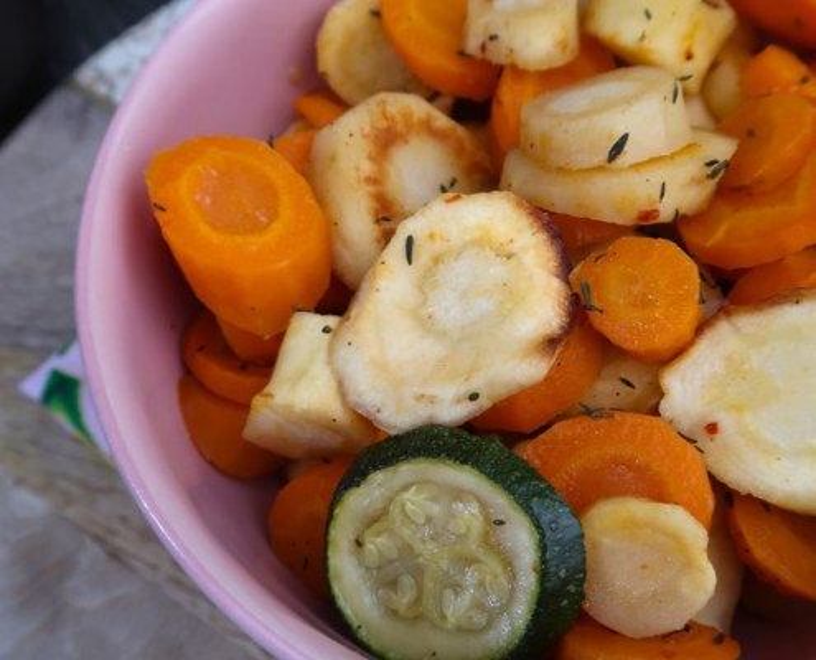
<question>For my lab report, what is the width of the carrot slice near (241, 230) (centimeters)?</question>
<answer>~2.9 cm</answer>
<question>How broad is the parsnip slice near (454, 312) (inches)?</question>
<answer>~1.4 in</answer>
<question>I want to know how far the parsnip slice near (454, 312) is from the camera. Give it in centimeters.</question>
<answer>~30.6 cm</answer>
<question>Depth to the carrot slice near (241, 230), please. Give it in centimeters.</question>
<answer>~32.0 cm</answer>
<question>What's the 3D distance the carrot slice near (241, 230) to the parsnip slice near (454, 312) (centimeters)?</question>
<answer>~4.6 cm</answer>
